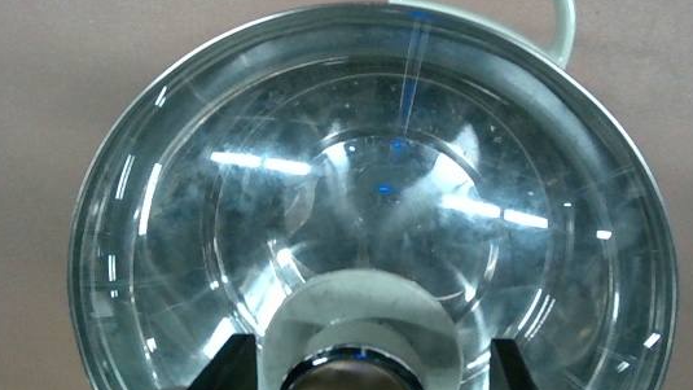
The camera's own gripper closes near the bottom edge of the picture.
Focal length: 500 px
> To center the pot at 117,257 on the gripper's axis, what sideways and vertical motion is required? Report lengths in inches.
left: 4.2 in; up: 1.1 in
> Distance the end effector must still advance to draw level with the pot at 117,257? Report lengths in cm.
around 4.0 cm
